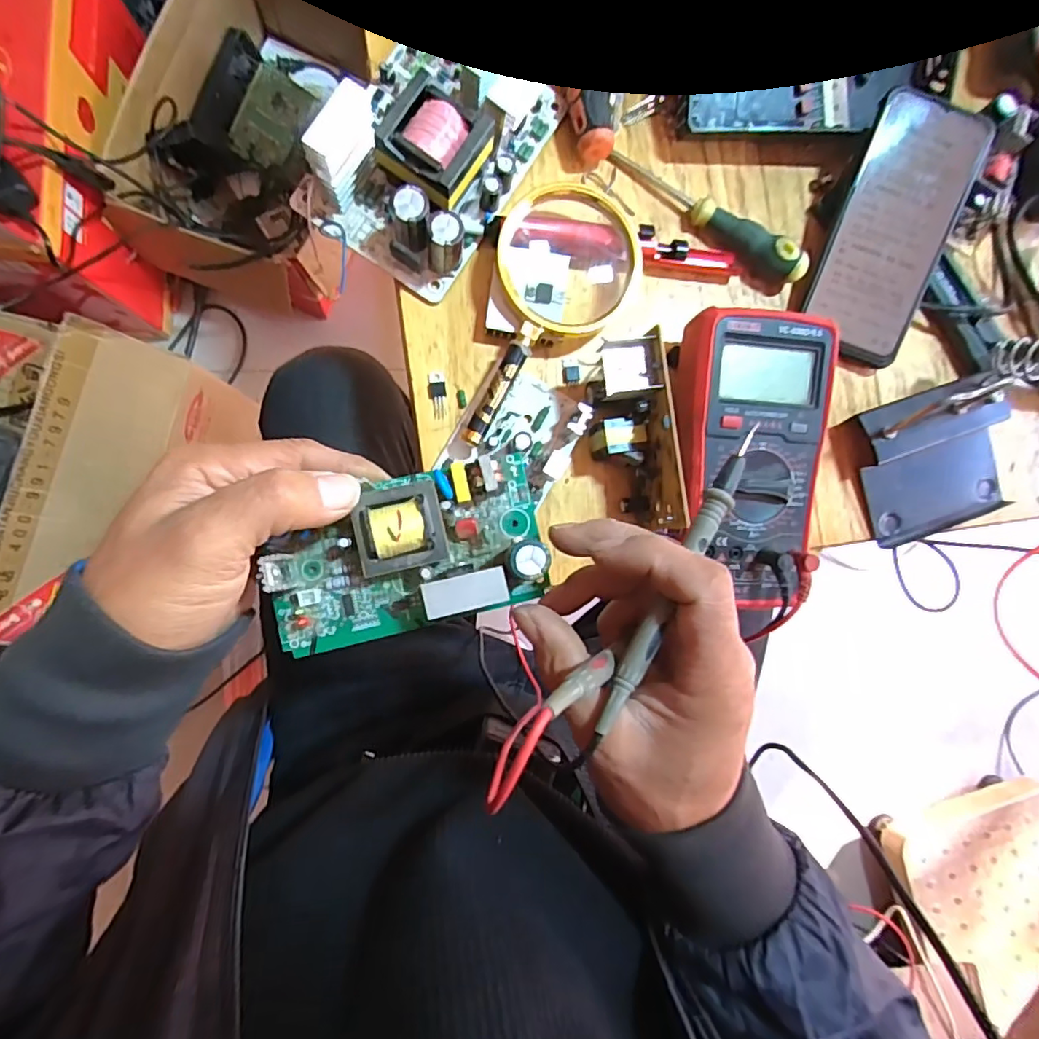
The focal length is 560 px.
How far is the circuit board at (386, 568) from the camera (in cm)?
24.9
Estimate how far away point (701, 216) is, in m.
0.36
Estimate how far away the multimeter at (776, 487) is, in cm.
35.6
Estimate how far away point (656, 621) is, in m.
0.23
